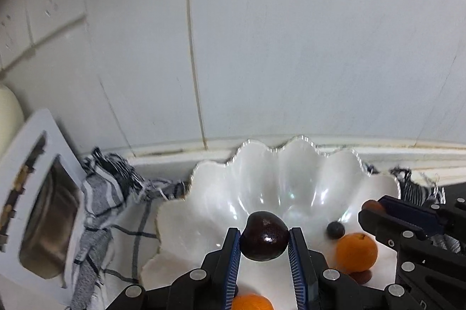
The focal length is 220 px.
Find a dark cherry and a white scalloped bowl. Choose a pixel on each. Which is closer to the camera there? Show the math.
Dark cherry: pixel (265, 237), depth ≈ 11.0 cm
White scalloped bowl: pixel (310, 188), depth ≈ 27.0 cm
Compare the depths: 11.0 < 27.0
Answer: dark cherry
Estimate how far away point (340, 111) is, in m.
0.255
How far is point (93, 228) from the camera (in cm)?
20.8
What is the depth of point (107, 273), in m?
0.183
